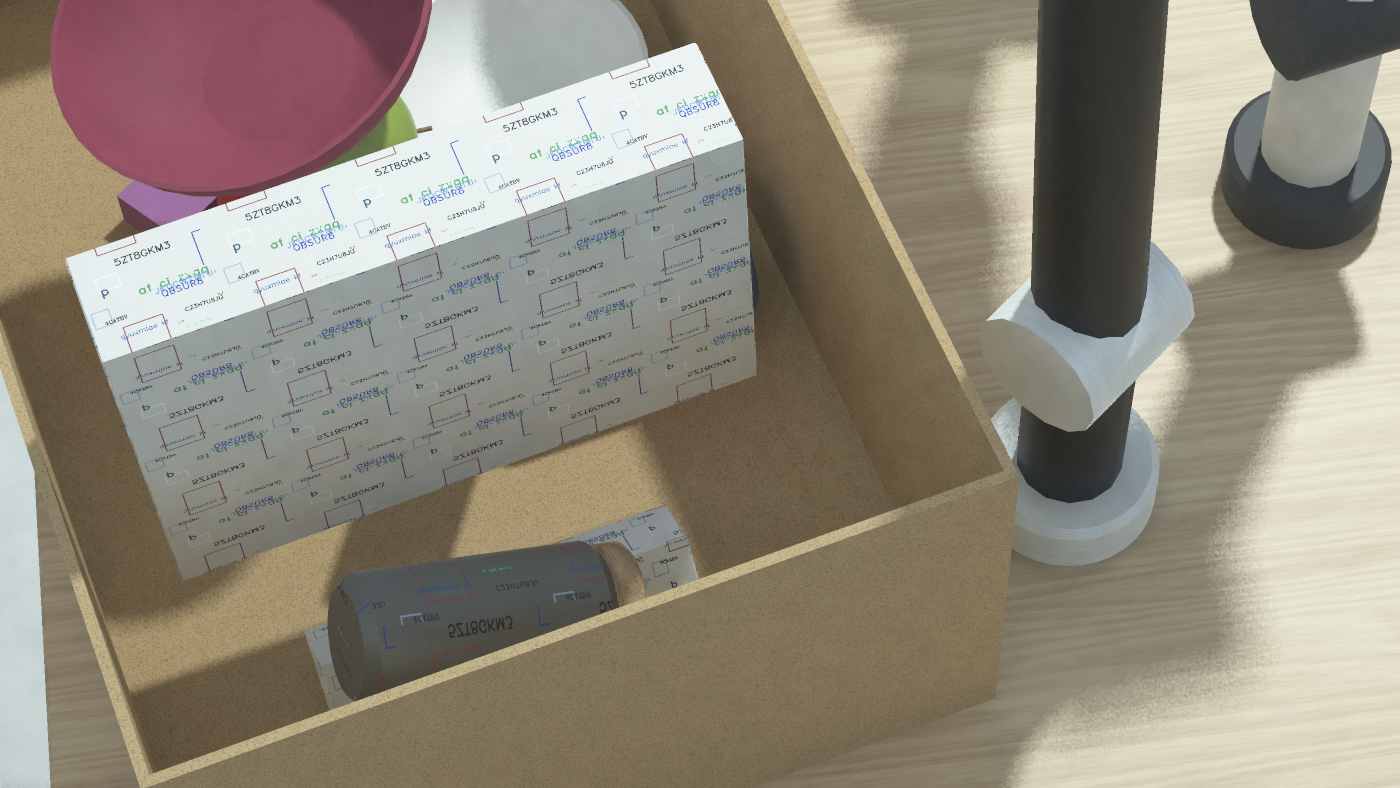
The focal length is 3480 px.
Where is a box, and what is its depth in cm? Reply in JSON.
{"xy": [429, 309], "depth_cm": 151.9}
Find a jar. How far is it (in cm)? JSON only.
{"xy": [468, 608], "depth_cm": 159.4}
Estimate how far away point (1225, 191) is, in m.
1.848
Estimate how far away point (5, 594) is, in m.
2.603
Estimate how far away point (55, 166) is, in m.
1.883
